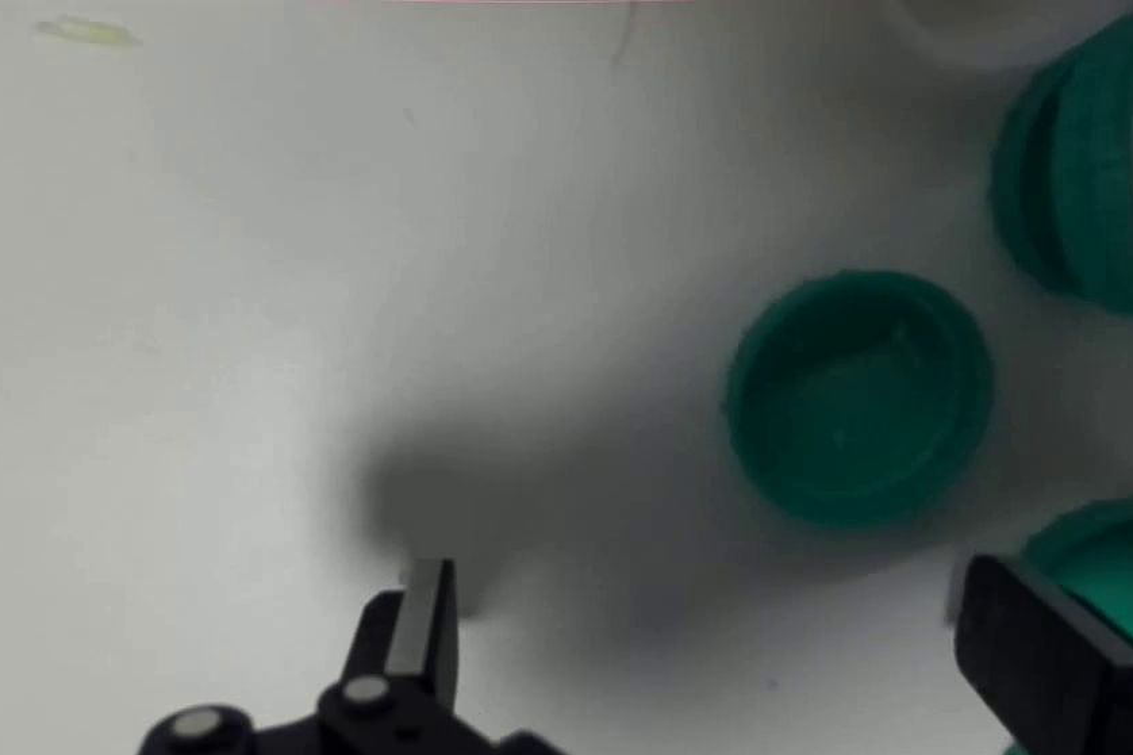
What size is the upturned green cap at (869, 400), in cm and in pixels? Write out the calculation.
Real size: about 4.2 cm
Edge pixels: (724, 400), (993, 400)
Apparent size = 993 - 724 = 269 px
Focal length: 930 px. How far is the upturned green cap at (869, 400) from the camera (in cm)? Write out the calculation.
Distance from the camera = focal length * real size / apparent size = 930 * 4.2 / 269 = 14.5 cm
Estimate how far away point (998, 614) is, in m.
0.147
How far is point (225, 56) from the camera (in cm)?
13.9
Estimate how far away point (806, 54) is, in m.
0.138
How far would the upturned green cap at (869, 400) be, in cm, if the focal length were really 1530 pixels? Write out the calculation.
Distance from the camera = focal length * real size / apparent size = 1530 * 4.2 / 269 = 23.9 cm
